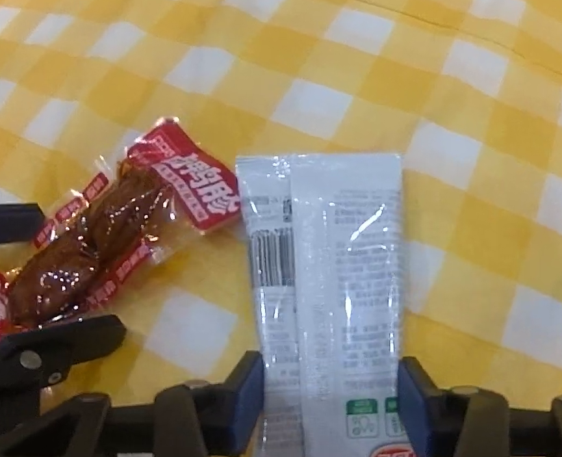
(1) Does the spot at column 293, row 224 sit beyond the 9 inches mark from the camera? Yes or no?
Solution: No.
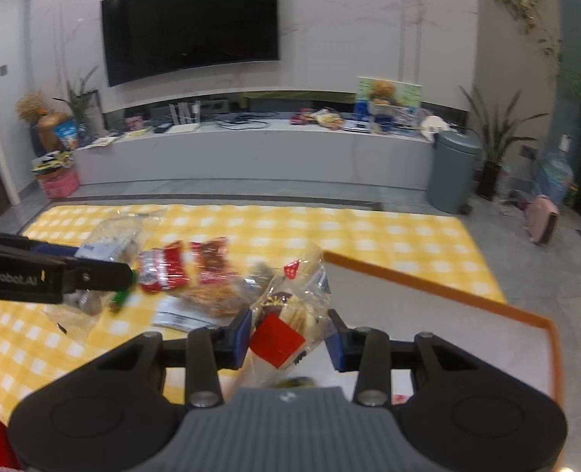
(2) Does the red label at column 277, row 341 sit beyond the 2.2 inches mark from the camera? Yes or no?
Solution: Yes.
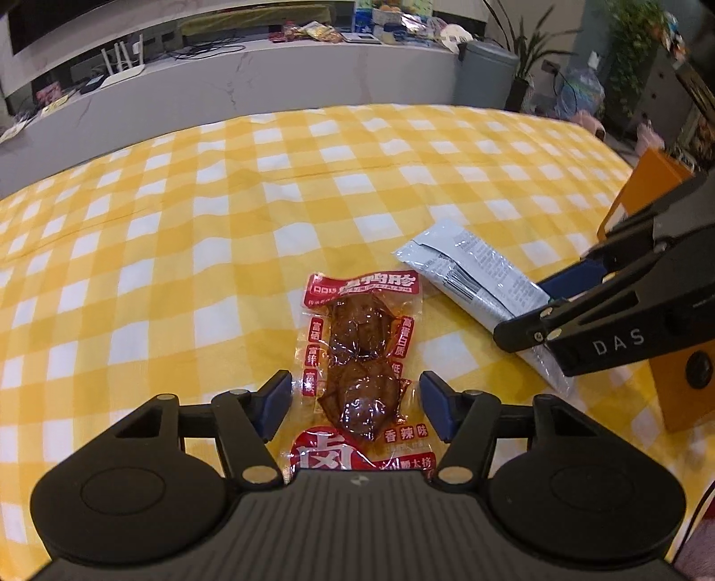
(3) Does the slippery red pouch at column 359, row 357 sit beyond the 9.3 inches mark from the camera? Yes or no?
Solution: No.
